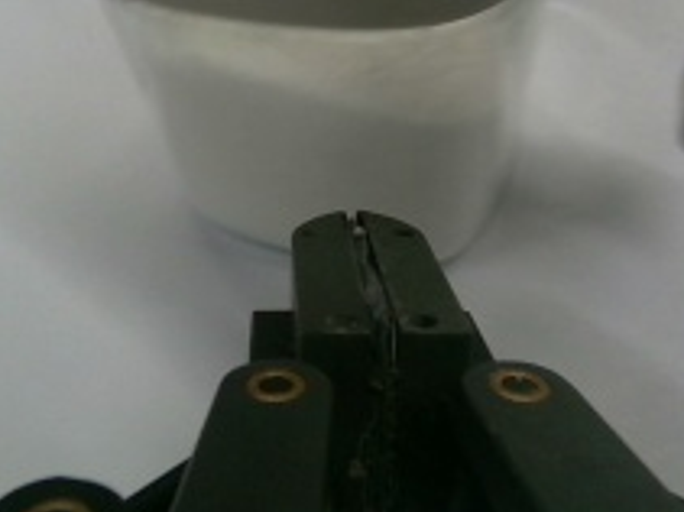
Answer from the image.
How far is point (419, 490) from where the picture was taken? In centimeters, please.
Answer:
8.0 centimeters
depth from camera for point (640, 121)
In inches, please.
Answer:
6.6 inches
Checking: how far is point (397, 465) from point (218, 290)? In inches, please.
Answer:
3.3 inches
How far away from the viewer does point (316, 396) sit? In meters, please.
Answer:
0.071 meters
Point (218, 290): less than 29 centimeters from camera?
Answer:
Yes
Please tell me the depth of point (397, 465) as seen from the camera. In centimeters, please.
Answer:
8.0 centimeters
